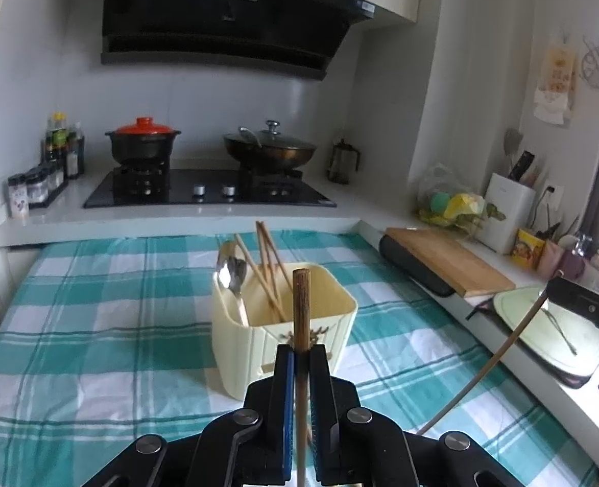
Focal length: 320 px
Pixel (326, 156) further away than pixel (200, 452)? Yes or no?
yes
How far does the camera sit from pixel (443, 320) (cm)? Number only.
59.7
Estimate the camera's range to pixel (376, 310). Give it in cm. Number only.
59.2
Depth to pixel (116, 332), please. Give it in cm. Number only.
41.3
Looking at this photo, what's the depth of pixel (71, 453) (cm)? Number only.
22.0
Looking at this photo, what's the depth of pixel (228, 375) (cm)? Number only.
35.1
